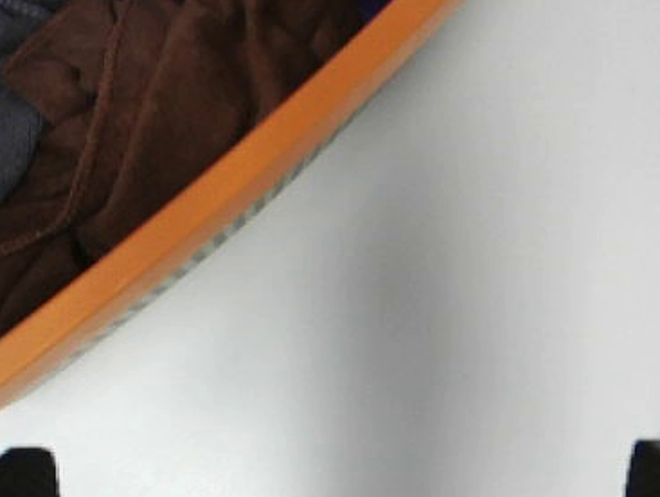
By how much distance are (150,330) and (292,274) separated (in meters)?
0.069

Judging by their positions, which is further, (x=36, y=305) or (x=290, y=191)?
(x=290, y=191)

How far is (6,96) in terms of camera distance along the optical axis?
1.078 feet

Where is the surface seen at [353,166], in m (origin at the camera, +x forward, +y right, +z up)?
(0.411, 0.011, 0.038)

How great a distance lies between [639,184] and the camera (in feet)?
1.371

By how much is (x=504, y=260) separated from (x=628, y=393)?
0.084 meters

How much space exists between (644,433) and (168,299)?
0.227 metres

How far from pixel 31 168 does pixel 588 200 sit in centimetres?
24.7

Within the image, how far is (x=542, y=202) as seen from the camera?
1.360ft

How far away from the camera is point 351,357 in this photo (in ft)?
1.323

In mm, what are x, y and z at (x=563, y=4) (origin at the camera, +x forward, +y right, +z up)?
(423, 110, 115)

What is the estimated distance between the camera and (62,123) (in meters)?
0.329

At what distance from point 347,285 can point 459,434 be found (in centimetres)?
8.5

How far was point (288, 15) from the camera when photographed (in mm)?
329

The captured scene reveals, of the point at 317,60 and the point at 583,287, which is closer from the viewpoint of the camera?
the point at 317,60

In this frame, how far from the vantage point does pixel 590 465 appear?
40.5cm

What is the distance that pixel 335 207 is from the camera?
40.9cm

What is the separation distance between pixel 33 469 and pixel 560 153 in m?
0.348

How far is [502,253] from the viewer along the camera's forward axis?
1.350ft

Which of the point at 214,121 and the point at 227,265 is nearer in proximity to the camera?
the point at 214,121

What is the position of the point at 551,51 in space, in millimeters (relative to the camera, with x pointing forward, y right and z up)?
(421, 104, 93)
